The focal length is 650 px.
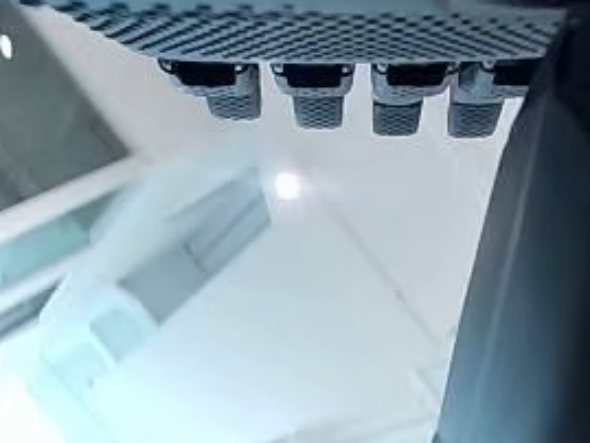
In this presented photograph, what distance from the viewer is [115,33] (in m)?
0.09

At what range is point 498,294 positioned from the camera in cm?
6.5

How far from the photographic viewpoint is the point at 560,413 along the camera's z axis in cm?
5.5

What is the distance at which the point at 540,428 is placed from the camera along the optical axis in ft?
0.19

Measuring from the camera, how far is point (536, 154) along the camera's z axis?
58 mm

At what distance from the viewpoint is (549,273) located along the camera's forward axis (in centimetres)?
5.6

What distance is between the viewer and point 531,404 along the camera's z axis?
59 millimetres

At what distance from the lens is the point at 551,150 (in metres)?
0.06

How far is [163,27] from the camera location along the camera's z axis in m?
0.08

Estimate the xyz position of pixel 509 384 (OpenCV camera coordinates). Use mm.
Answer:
(21, 16, 62)
